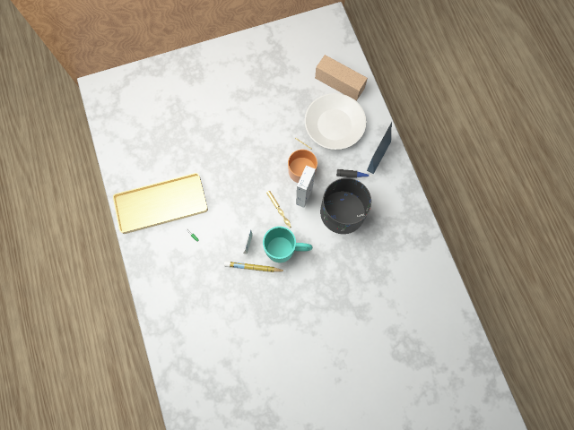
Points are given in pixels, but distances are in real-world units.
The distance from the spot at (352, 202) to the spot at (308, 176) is 173mm.
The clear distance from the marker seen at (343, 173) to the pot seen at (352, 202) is 33mm.
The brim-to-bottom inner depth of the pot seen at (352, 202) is 90mm.
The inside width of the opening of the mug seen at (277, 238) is 66mm.
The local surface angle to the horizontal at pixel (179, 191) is 0 degrees.
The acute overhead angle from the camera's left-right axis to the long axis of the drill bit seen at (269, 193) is 59 degrees.
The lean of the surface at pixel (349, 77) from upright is 90 degrees.
